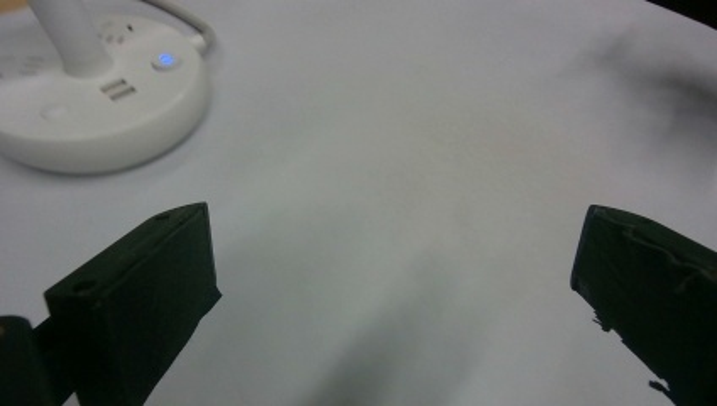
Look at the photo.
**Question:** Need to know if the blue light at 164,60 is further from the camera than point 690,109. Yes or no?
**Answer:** No.

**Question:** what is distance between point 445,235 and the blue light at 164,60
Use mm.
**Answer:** Approx. 193 millimeters.

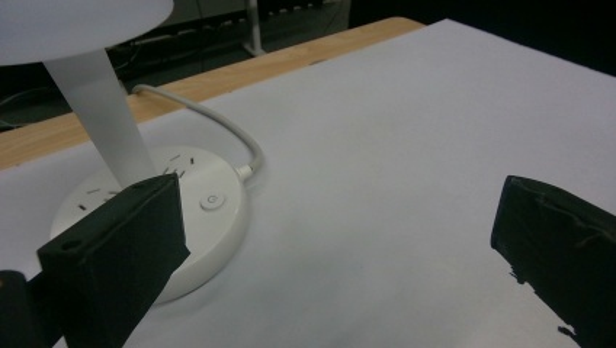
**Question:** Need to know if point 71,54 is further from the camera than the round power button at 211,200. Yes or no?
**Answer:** No.

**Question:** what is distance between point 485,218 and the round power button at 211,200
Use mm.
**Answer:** Approx. 199 millimeters.

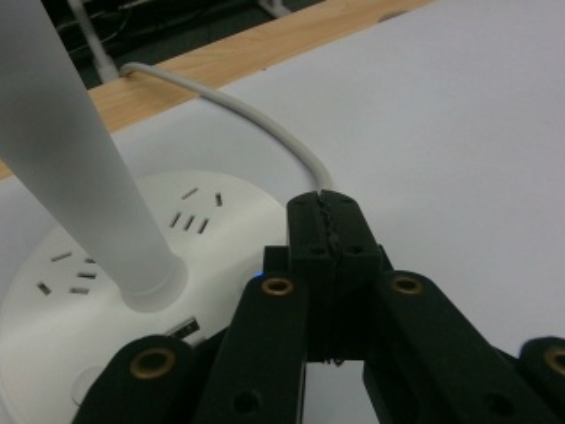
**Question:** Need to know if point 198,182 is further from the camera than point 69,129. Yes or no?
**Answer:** Yes.

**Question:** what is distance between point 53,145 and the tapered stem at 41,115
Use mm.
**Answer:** Approx. 7 millimeters.

